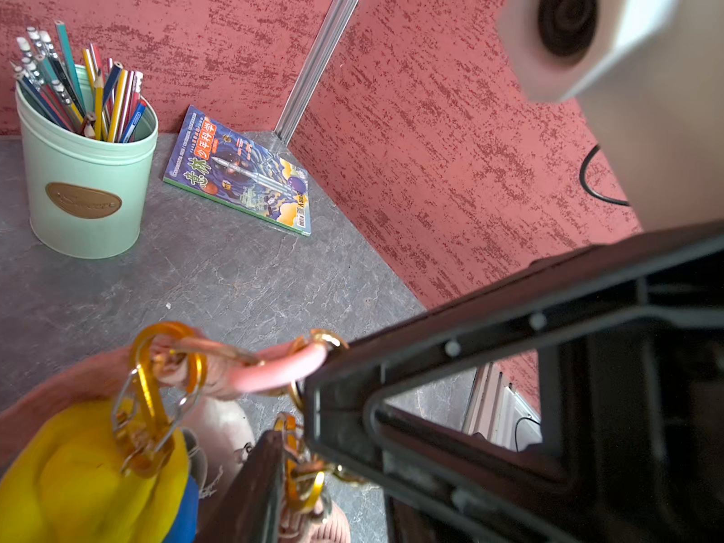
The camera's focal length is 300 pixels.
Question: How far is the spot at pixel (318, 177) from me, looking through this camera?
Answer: 31.6 in

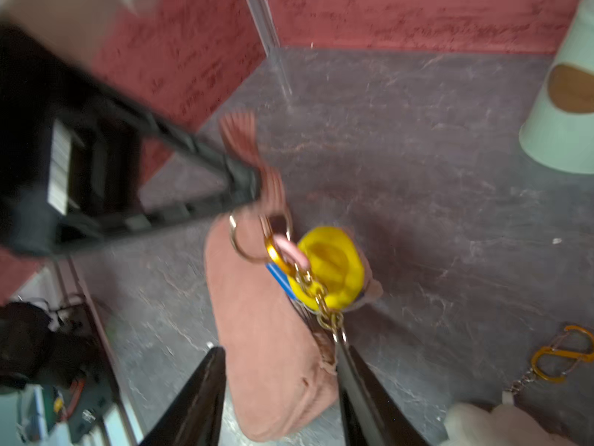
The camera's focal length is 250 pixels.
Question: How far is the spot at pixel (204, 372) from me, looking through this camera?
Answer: 3.1 in

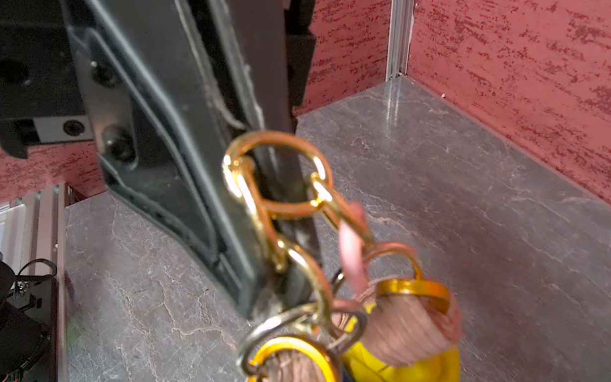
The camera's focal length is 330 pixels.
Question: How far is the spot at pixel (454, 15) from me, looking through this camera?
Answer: 24.9 in

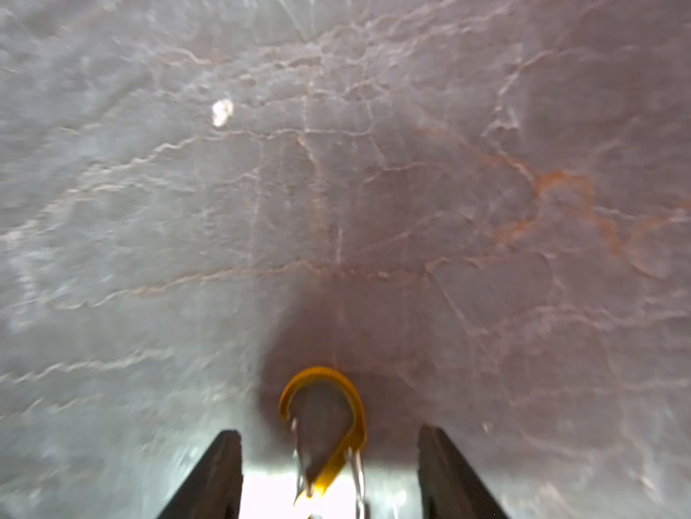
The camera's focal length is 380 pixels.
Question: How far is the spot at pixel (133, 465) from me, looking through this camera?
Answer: 4.4 in

